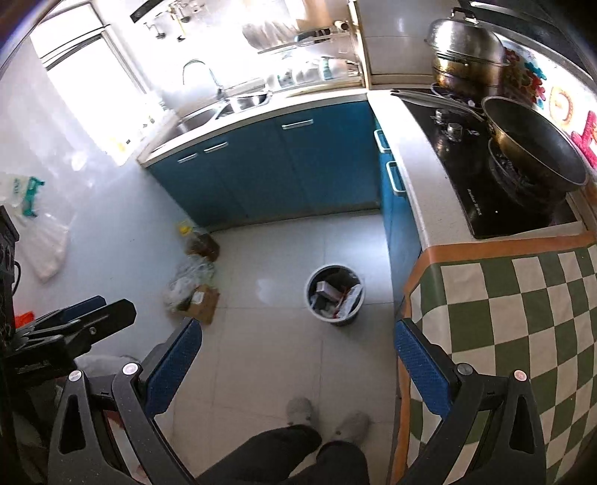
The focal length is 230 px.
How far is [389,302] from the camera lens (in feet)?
3.544

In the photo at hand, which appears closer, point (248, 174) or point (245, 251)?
point (248, 174)

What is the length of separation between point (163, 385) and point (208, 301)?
4.250 ft

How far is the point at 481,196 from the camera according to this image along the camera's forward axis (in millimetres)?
394

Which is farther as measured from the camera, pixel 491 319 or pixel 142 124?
pixel 142 124

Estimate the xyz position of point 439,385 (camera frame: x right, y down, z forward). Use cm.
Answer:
(5.4, 5.1, 6.8)

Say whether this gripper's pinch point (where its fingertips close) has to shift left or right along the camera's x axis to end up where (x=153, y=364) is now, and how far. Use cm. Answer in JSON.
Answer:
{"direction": "left", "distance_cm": 5.9}

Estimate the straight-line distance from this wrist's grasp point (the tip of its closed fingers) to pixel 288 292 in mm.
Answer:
1145

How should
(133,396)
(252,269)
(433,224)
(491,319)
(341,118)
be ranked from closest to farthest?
(133,396)
(491,319)
(433,224)
(341,118)
(252,269)

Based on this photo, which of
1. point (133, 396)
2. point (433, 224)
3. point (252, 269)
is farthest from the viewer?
point (252, 269)

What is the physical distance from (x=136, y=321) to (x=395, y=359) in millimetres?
1289

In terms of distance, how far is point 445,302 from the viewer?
0.292 metres

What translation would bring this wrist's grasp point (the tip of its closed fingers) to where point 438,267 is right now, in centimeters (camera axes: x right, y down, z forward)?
(22.2, -1.1, 20.0)

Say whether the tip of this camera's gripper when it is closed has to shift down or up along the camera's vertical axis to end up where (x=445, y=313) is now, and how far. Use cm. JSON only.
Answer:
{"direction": "down", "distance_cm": 5.2}

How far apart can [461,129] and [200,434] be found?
1742mm

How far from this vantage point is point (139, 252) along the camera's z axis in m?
1.066

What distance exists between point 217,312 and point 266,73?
1.289m

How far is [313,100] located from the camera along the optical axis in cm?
82.0

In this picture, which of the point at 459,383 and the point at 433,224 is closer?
the point at 459,383

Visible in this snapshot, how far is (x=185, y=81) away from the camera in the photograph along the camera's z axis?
3.539ft

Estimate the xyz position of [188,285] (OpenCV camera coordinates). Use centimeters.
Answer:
(-61.2, 18.7, 120.1)

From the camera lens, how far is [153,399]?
0.204ft

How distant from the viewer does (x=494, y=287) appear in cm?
27.3

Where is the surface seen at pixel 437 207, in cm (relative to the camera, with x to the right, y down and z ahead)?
(28.2, -8.9, 41.6)

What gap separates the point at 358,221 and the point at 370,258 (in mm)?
262

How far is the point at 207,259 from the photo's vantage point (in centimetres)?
143.0

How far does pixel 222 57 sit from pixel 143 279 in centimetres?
131.9
